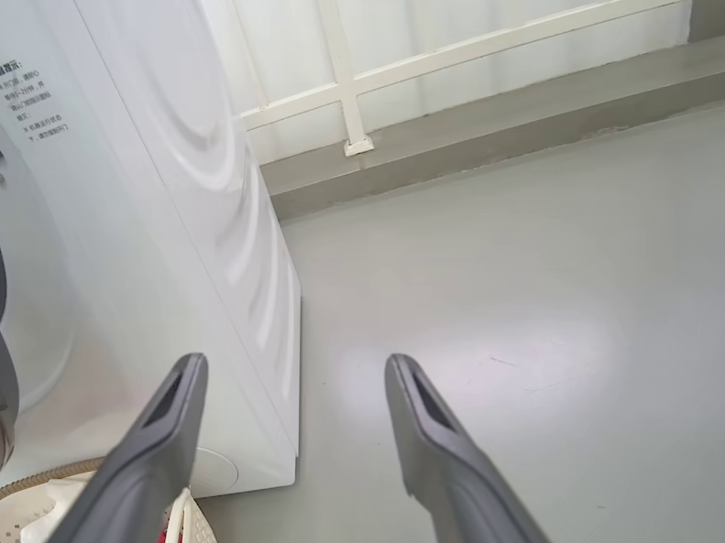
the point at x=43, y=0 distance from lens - 25 centimetres.
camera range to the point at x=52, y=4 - 26 centimetres.
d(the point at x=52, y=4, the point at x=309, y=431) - 55 centimetres.
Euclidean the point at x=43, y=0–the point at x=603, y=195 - 97 centimetres.
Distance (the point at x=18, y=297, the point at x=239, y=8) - 105 centimetres.
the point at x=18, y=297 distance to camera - 36 centimetres.
